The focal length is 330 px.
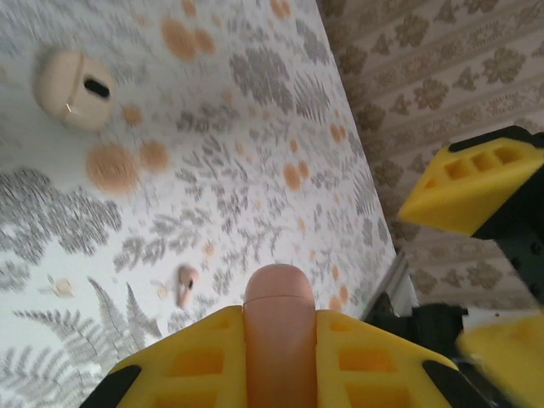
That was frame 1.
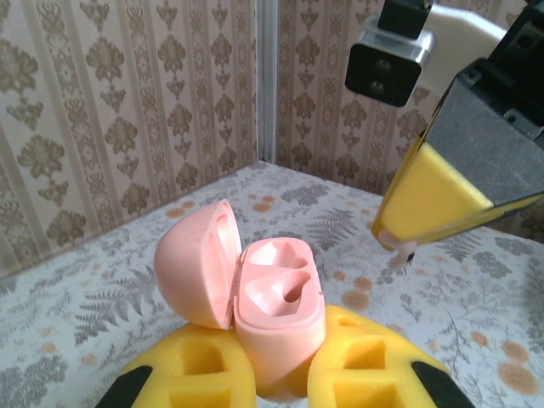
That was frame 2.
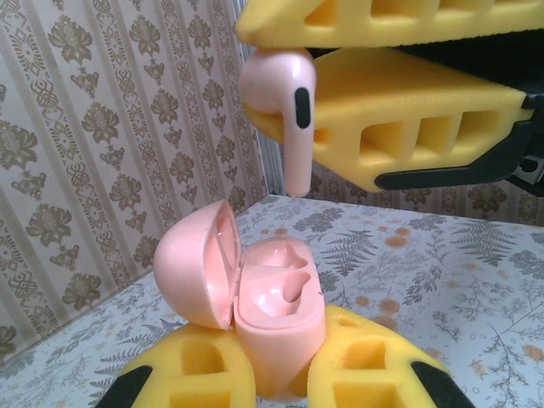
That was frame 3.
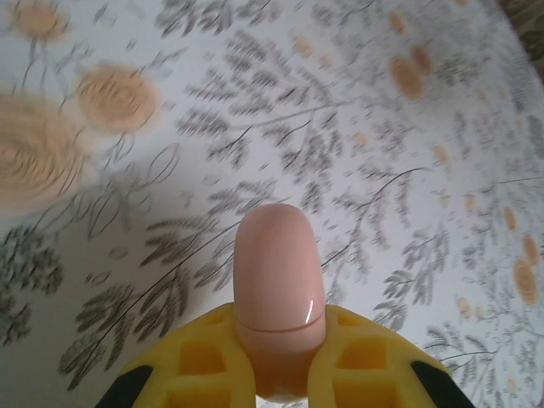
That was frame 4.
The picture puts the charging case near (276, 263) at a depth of 2.7 inches.
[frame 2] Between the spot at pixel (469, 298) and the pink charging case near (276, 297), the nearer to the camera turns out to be the pink charging case near (276, 297).
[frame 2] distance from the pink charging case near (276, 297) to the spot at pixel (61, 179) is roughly 24.2 inches
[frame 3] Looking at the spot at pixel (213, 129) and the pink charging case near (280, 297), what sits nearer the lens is the pink charging case near (280, 297).
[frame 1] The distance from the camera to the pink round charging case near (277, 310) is 3.2 inches.
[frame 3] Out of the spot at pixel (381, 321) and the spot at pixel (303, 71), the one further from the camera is the spot at pixel (381, 321).
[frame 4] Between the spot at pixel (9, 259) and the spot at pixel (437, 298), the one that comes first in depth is the spot at pixel (9, 259).
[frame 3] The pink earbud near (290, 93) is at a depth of 2.5 inches.
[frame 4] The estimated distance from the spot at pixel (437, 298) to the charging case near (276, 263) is 7.1 inches.
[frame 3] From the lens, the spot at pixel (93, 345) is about 19.4 inches away.
